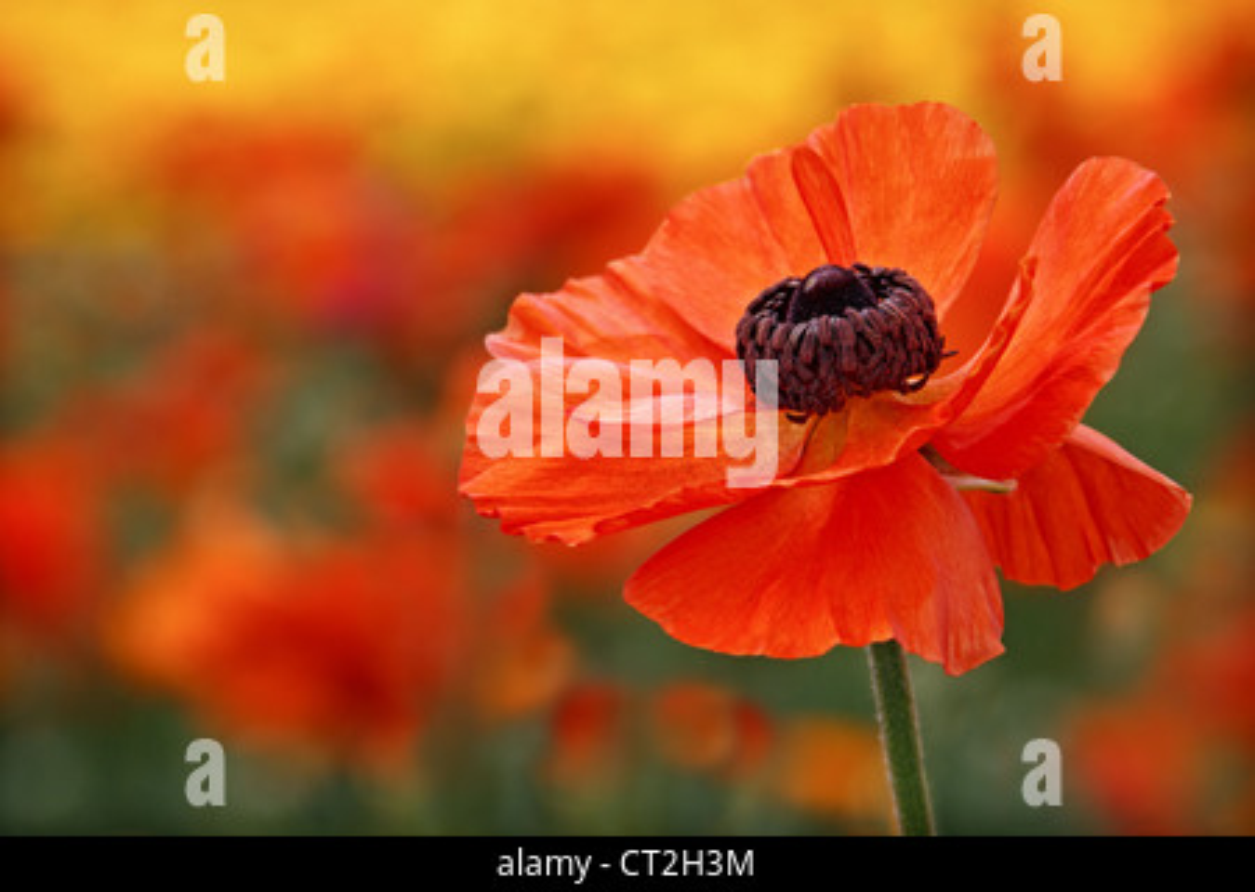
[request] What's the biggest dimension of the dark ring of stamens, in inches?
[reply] It comes to about 0.9 inches.
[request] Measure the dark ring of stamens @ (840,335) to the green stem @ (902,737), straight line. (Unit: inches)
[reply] About 2.3 inches apart.
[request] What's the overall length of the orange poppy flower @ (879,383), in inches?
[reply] My estimate is 3.2 inches.
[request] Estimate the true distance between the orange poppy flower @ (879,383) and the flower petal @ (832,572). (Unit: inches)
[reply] Roughly 1.3 inches in a straight line.
